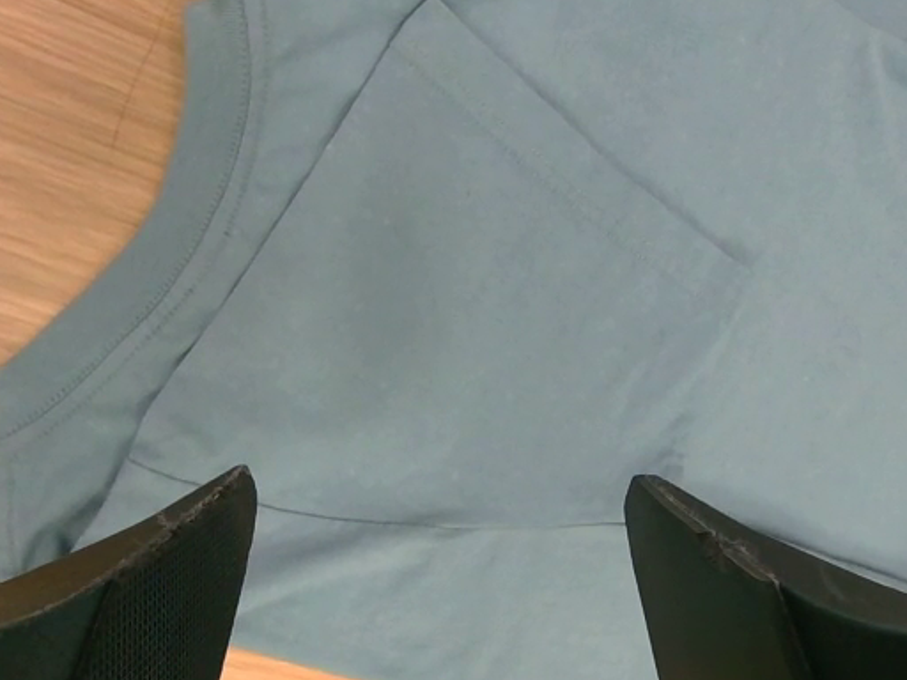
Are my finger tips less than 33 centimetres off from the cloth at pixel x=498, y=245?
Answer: yes
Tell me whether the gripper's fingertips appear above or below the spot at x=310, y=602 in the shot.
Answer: above
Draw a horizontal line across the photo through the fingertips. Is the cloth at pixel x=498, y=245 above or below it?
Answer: above
